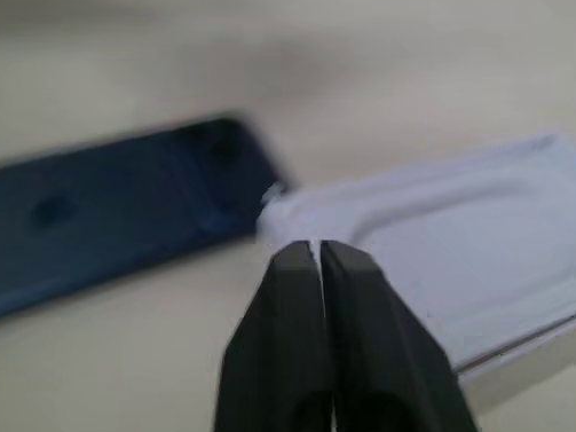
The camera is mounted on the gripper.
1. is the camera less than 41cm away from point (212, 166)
yes
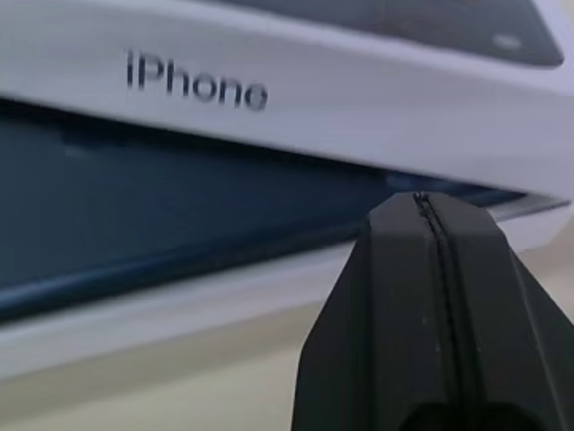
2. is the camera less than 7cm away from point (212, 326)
no
